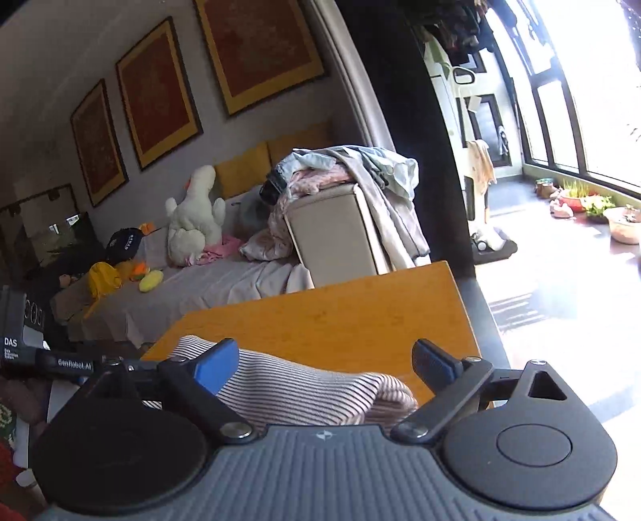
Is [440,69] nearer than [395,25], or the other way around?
[395,25]

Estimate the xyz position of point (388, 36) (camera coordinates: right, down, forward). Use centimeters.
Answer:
(28.5, -103.9, 99.0)

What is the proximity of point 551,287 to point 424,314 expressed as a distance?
1.163 meters

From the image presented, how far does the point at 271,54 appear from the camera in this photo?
4.592 feet

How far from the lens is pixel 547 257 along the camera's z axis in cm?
130.9

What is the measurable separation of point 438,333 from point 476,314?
0.936 meters

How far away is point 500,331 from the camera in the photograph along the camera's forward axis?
98.8cm

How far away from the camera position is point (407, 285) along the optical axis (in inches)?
17.84

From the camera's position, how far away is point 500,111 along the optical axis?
285.1 centimetres

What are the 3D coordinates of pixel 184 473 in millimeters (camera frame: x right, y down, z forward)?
(-25, 36, 41)

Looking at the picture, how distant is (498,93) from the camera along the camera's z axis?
108.61 inches

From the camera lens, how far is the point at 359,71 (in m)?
1.025

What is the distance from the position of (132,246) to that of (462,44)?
306.1cm

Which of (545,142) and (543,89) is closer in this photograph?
(543,89)

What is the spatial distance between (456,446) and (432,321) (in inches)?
12.66

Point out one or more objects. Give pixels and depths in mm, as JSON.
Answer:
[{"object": "table", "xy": [341, 317], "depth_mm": 431}, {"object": "white plush toy", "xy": [196, 217], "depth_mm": 1559}, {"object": "sofa", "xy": [200, 289], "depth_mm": 1156}]

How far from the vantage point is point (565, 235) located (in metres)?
1.444
